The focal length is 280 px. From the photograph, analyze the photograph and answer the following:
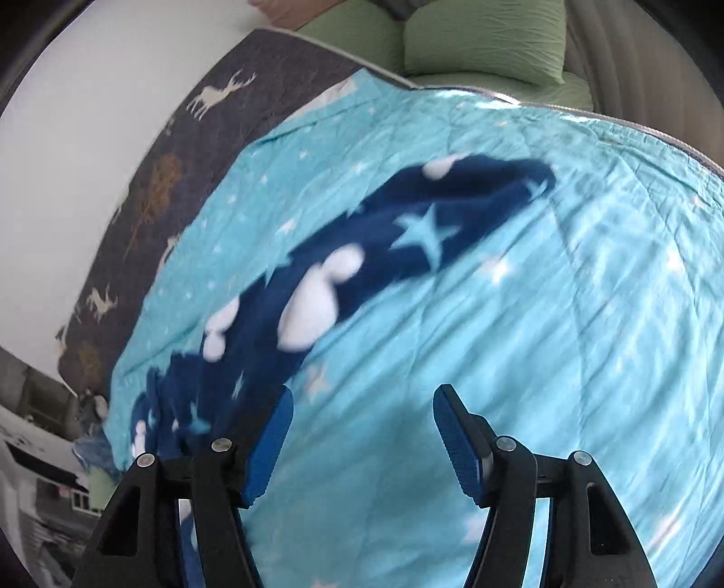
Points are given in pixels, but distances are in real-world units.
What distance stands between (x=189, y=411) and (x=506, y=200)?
1.138 ft

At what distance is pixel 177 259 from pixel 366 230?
656 millimetres

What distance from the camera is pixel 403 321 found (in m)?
0.176

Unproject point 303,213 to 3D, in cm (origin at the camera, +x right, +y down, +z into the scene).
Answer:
(-8.0, -13.8, 34.7)

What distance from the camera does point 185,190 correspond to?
654 millimetres

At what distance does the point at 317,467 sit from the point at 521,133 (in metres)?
0.389

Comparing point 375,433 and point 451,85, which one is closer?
point 375,433

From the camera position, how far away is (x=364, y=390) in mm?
165

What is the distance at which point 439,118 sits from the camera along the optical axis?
1.117 ft

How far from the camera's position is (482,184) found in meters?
0.174

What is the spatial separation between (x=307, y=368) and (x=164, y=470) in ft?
0.455

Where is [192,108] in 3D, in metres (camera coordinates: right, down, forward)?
(-0.586, -0.717, 0.615)

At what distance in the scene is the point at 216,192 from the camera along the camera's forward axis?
600 mm

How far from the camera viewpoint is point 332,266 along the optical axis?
0.194 meters

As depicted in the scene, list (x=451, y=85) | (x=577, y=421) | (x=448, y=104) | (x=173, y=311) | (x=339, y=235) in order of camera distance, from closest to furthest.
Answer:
(x=577, y=421), (x=339, y=235), (x=448, y=104), (x=451, y=85), (x=173, y=311)

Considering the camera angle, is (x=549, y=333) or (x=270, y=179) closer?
(x=549, y=333)

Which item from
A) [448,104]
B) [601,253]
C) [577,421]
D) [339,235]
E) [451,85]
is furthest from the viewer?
[451,85]

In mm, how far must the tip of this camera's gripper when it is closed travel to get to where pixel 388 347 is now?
49

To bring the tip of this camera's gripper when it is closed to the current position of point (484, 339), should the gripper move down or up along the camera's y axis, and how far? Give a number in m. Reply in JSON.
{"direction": "up", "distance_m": 0.025}

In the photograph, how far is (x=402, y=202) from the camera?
21.4 cm

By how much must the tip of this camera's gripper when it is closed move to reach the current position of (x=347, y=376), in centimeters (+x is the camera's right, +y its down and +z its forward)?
(-1.2, 0.1, 4.7)

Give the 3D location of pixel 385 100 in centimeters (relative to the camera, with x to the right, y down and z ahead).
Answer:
(5.0, -50.3, 50.4)

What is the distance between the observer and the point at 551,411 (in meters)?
0.106

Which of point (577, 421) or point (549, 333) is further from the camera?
point (549, 333)

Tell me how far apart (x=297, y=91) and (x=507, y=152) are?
2.068 feet

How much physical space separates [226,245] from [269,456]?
605 millimetres

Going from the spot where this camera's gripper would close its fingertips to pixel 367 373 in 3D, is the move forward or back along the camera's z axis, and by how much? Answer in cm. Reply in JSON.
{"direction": "forward", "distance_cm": 4.1}
